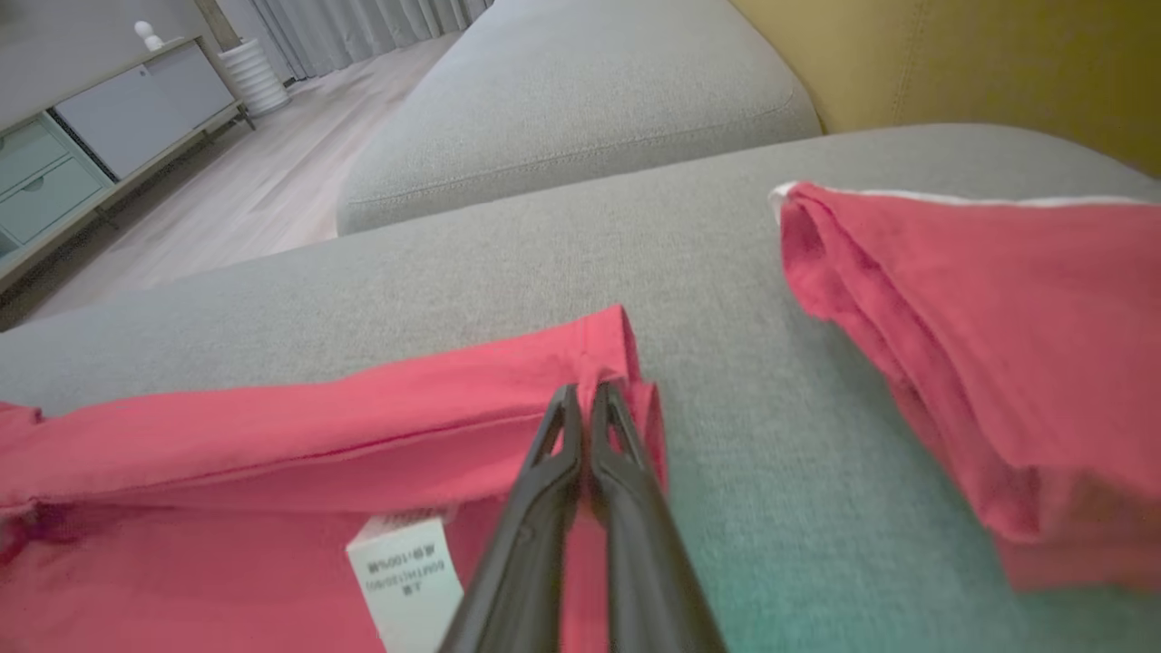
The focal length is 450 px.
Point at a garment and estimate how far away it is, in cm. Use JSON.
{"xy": [200, 495], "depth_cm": 14.1}
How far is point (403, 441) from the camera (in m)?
0.12
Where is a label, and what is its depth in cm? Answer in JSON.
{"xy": [396, 551], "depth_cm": 11.4}
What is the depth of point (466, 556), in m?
0.12
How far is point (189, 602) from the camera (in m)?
0.14
